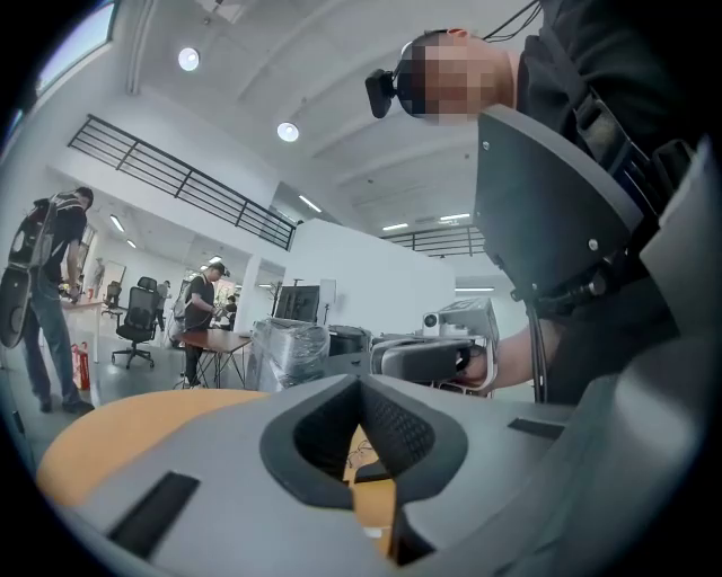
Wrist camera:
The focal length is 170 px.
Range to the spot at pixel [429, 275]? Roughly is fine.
3.1 m.
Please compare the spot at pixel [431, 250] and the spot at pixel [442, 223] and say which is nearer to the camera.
The spot at pixel [431, 250].
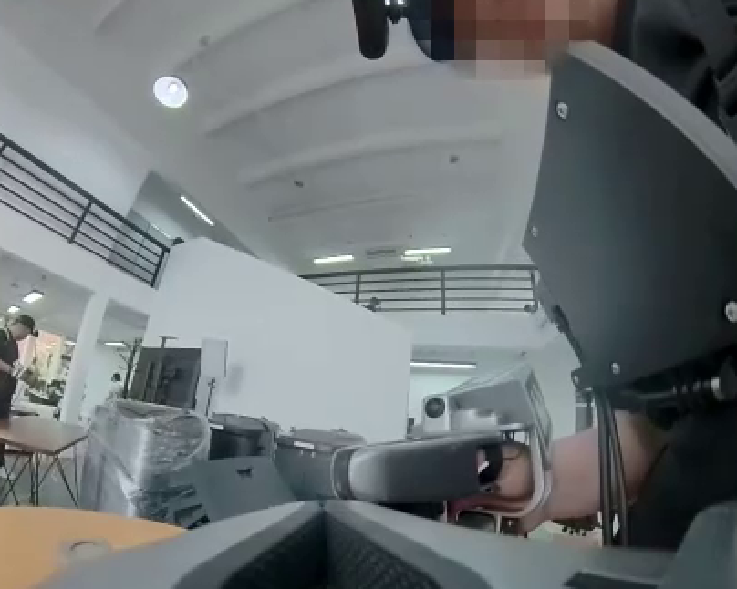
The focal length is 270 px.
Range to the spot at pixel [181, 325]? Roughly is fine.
4.3 m.
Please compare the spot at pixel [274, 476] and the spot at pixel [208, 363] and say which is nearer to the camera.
The spot at pixel [274, 476].
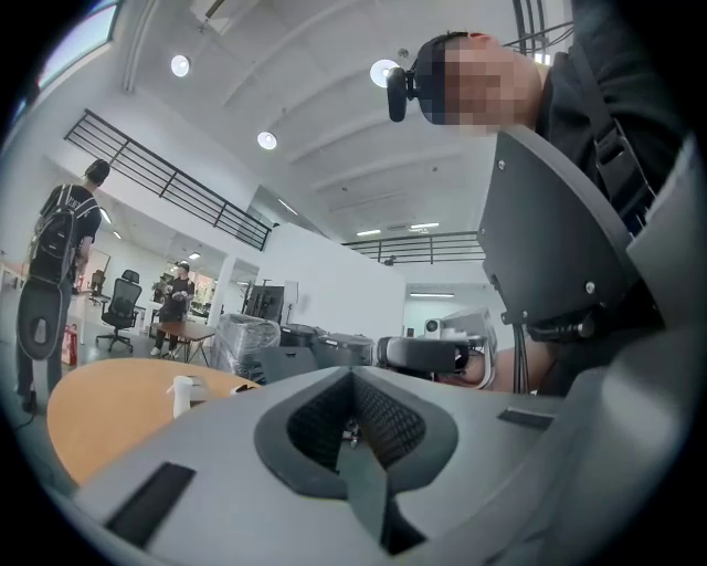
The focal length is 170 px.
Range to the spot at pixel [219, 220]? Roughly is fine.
4.5 m.
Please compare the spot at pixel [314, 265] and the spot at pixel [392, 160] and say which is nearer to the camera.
The spot at pixel [314, 265].
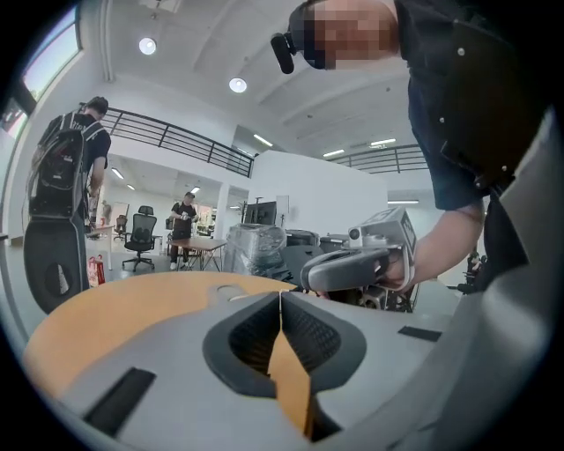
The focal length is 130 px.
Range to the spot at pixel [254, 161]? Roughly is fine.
6.0 m.
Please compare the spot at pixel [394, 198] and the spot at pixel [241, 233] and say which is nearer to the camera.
The spot at pixel [241, 233].
